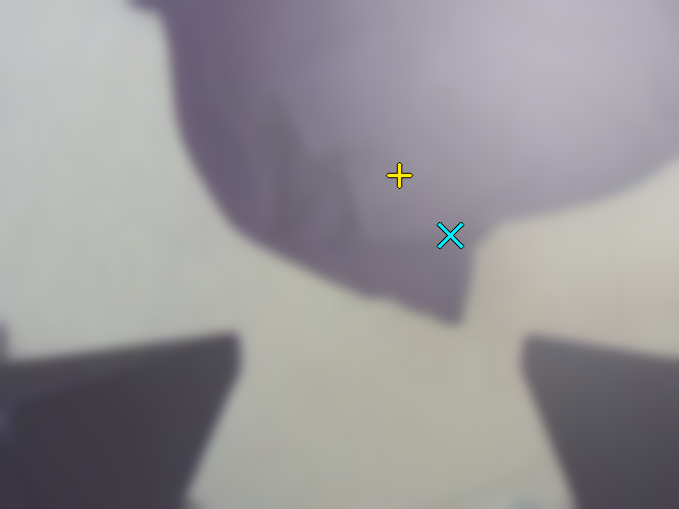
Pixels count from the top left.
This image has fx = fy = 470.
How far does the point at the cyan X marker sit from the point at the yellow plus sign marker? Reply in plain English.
I get 2.5 cm.

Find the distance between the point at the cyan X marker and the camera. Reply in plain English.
The depth is 13.9 cm.

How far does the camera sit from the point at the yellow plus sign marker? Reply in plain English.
Maybe 13.0 cm.

